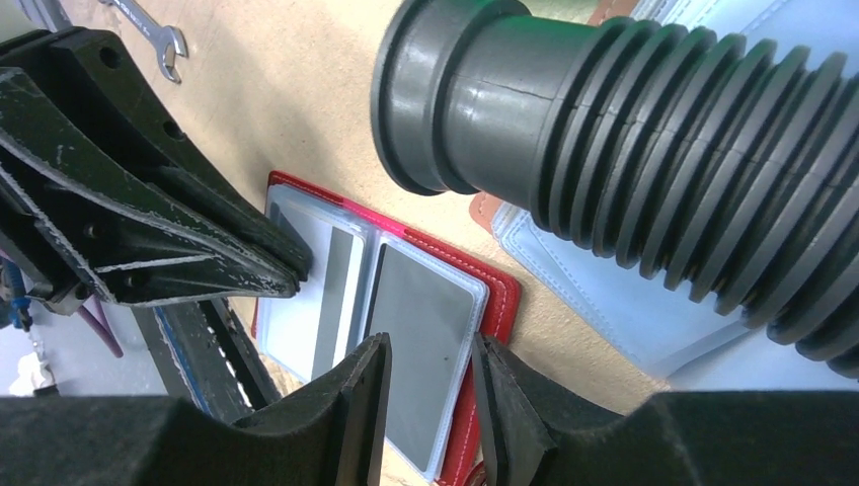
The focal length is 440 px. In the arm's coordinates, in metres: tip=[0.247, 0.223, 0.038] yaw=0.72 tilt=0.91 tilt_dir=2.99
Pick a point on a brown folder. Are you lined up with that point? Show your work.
Brown folder: at (485, 210)
Spot straight below the gripper: (468, 340)
Error right in the picture ≈ 0.005 m
Error up in the picture ≈ 0.049 m
Picture right, in the arm's axes = (cos(yaw), sin(yaw)) = (cos(0.72), sin(0.72)) = (0.752, 0.659)
Picture up, in the arm's axes = (-sin(yaw), cos(yaw)) = (-0.659, 0.752)
Move = error right × picture right + error up × picture up = 0.005 × (0.752, 0.659) + 0.049 × (-0.659, 0.752) = (-0.029, 0.040) m
Goal = tip + move = (0.247, 0.223) + (-0.029, 0.040) = (0.218, 0.263) m
Distance to move = √((-0.029)² + 0.040²) = 0.049 m
Lined up (within 0.02 m)? 0.049 ≥ 0.02, so no
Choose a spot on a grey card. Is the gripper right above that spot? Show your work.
Grey card: at (420, 344)
Spot straight below the gripper: (468, 340)
Error right in the picture ≈ -0.024 m
Error up in the picture ≈ -0.007 m
Picture right, in the arm's axes = (cos(yaw), sin(yaw)) = (cos(0.72), sin(0.72)) = (0.752, 0.659)
Picture up, in the arm's axes = (-sin(yaw), cos(yaw)) = (-0.659, 0.752)
Move = error right × picture right + error up × picture up = -0.024 × (0.752, 0.659) + (-0.007) × (-0.659, 0.752) = (-0.013, -0.021) m
Goal = tip + move = (0.247, 0.223) + (-0.013, -0.021) = (0.234, 0.202) m
Distance to move = √((-0.013)² + (-0.021)²) = 0.025 m
Lined up (within 0.02 m)? 0.025 ≥ 0.02, so no
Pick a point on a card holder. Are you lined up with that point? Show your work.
Card holder: at (498, 294)
Spot straight below the gripper: (468, 340)
Error right in the picture ≈ 0.010 m
Error up in the picture ≈ 0.019 m
Picture right, in the arm's axes = (cos(yaw), sin(yaw)) = (cos(0.72), sin(0.72)) = (0.752, 0.659)
Picture up, in the arm's axes = (-sin(yaw), cos(yaw)) = (-0.659, 0.752)
Move = error right × picture right + error up × picture up = 0.010 × (0.752, 0.659) + 0.019 × (-0.659, 0.752) = (-0.005, 0.021) m
Goal = tip + move = (0.247, 0.223) + (-0.005, 0.021) = (0.242, 0.244) m
Distance to move = √((-0.005)² + 0.021²) = 0.022 m
Lined up (within 0.02 m)? 0.022 ≥ 0.02, so no
